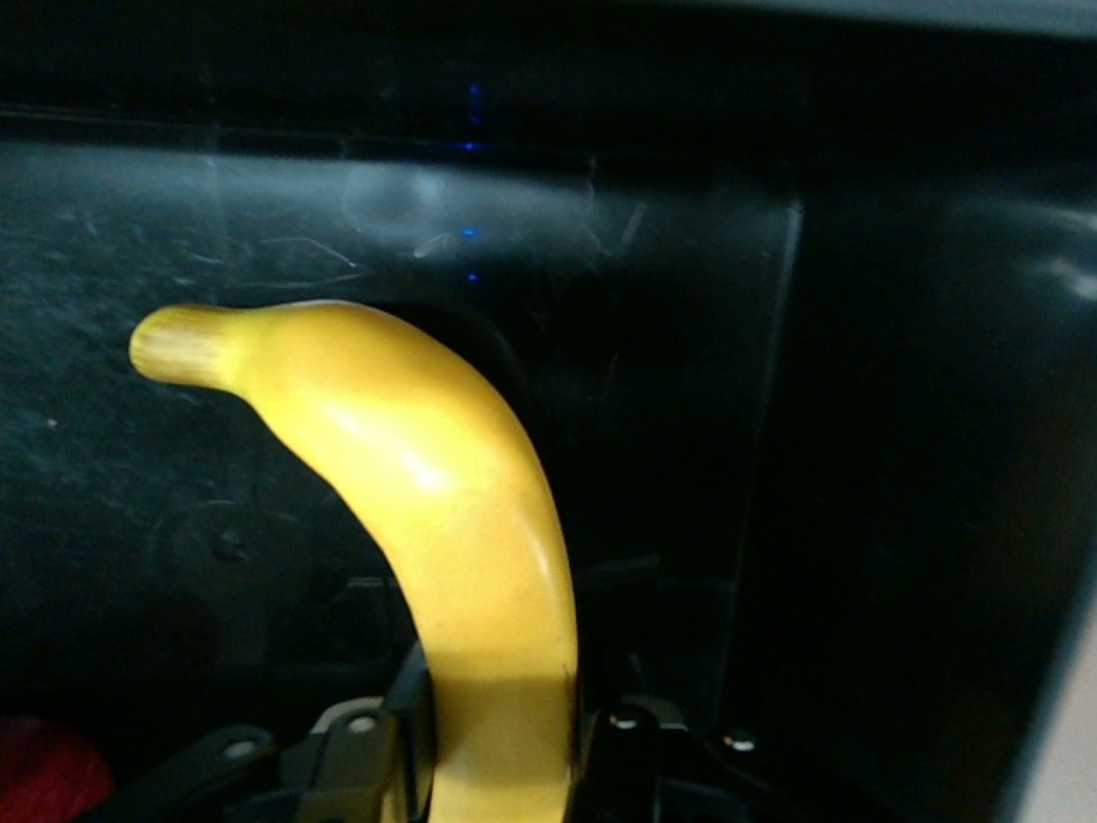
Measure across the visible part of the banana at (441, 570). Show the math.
Real size ≈ 11.2 cm
Edges: (269, 307), (571, 769)
Apparent size = √((571 − 269)² + (769 − 307)²) = 552 px
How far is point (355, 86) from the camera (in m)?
0.120
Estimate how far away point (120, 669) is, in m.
0.191
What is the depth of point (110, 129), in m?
0.148
